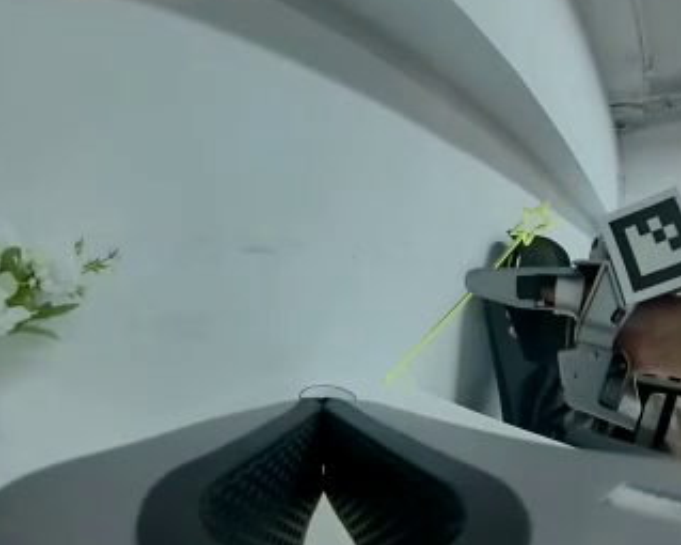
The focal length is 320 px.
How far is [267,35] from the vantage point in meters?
0.387

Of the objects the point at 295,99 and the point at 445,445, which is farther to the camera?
the point at 295,99

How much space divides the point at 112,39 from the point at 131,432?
0.467 metres

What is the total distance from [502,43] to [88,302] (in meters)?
0.846

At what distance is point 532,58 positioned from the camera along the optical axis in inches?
27.42

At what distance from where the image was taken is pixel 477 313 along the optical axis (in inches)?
33.91

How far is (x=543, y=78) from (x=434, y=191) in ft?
1.819

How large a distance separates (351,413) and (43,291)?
0.253m

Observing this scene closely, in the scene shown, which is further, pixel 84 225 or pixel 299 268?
pixel 299 268

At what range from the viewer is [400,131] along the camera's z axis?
1.940 ft

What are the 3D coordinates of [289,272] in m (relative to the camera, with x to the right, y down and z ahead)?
(-0.073, 0.000, 0.456)

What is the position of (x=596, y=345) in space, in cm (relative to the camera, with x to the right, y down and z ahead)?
(18.6, 5.6, 20.2)

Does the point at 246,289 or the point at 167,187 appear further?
the point at 246,289

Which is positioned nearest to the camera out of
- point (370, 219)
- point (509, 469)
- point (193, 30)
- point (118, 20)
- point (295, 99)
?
point (509, 469)

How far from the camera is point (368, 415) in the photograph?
10.0 centimetres

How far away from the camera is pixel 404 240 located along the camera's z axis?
620 millimetres

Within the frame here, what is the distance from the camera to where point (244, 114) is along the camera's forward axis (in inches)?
15.08

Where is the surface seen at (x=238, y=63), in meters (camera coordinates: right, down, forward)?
(-0.136, -0.281, 0.366)

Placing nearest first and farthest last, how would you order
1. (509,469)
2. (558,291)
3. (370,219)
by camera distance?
(509,469) < (558,291) < (370,219)

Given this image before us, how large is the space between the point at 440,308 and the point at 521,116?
620 mm

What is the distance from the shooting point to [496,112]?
82.3cm

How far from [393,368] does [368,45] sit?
62.7 centimetres

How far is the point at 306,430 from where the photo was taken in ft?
0.325
